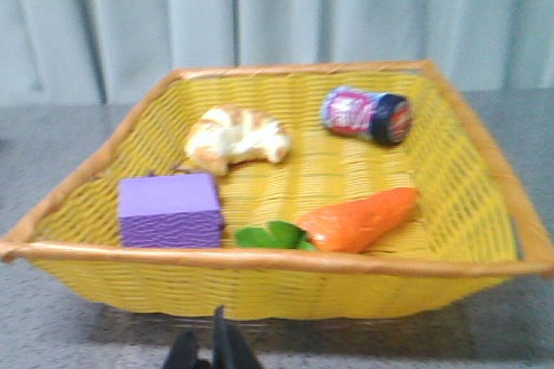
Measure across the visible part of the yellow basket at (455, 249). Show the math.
Real size ~ 29.4 cm
Edges: (41, 200), (521, 185)
Apparent size = sqrt((521 - 41)**2 + (200 - 185)**2) = 480 px
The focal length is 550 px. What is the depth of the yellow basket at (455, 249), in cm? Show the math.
Depth = focal length * real size / apparent size = 550 * 29.4 / 480 = 33.7 cm
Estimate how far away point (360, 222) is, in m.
0.361
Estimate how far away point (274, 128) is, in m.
0.529
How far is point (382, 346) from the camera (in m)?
0.319
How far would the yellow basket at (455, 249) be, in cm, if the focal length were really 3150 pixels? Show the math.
Depth = focal length * real size / apparent size = 3150 * 29.4 / 480 = 192.9 cm
